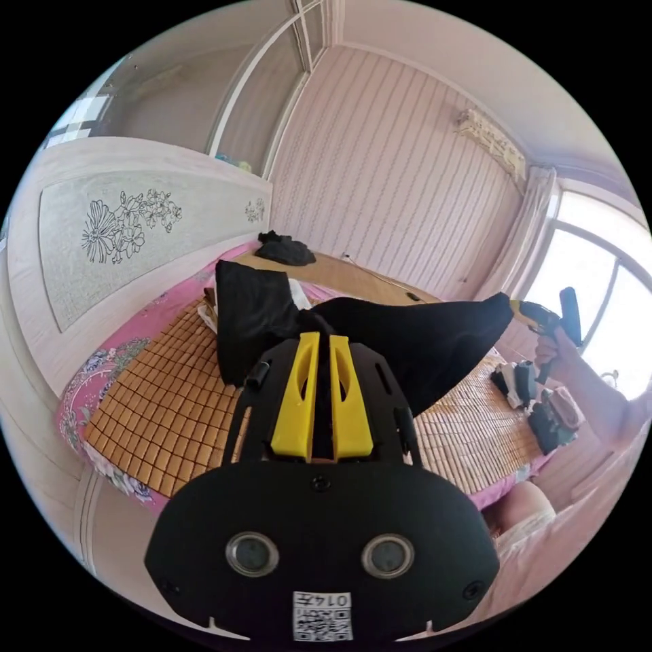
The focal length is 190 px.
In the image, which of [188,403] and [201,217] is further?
[201,217]

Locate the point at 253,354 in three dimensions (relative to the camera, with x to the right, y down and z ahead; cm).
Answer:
(-18.5, 5.6, 45.5)

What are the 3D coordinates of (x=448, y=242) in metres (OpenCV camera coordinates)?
(1.514, -1.112, 1.954)

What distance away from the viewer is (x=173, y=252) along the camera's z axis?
600 mm

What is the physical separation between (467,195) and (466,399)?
2388 millimetres

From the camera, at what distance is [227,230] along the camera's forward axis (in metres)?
1.028

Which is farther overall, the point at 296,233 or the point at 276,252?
the point at 296,233

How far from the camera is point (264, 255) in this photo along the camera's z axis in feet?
4.442

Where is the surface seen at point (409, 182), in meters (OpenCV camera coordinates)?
(0.907, -1.646, 1.603)

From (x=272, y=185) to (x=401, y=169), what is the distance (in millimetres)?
1403

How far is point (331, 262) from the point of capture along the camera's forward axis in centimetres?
188.2

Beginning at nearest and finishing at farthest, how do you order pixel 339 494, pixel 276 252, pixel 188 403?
pixel 339 494, pixel 188 403, pixel 276 252

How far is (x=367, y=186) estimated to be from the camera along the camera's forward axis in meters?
1.677

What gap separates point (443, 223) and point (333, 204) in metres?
1.332

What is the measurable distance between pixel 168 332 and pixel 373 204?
217.2 cm

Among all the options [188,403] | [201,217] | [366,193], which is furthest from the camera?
[366,193]

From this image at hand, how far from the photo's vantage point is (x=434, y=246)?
199.8 centimetres

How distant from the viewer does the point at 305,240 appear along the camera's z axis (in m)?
2.059

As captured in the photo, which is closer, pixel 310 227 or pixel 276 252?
pixel 276 252

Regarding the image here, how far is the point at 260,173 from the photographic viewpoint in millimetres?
1477

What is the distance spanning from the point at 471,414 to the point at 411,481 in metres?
0.907

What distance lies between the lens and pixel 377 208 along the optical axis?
71.25 inches

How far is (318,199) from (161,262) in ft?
5.852
